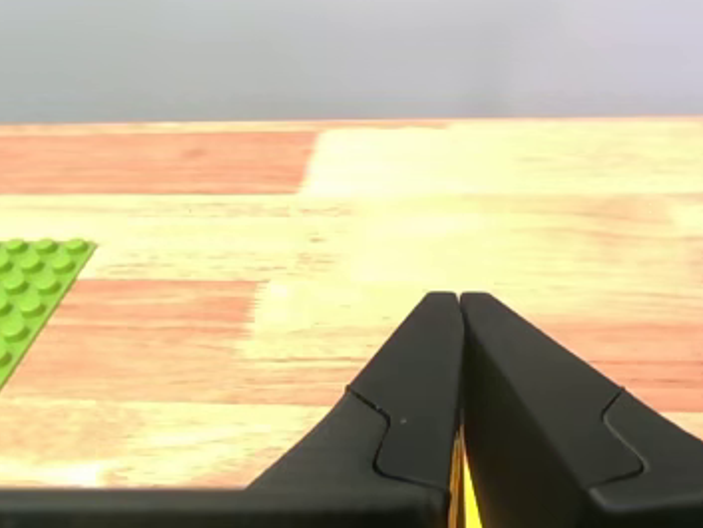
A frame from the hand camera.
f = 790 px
The spot at pixel [676, 22] sits 36 inches from the camera.
The estimated distance from the spot at pixel [325, 367] to the spot at pixel [508, 505] is 10 inches.
From the look of it, the spot at pixel [371, 265] is 15 inches from the camera.
The distance between the lens and the spot at pixel [508, 505] is 3 inches.
Measured from the camera, the spot at pixel [508, 411] is 3 inches away.
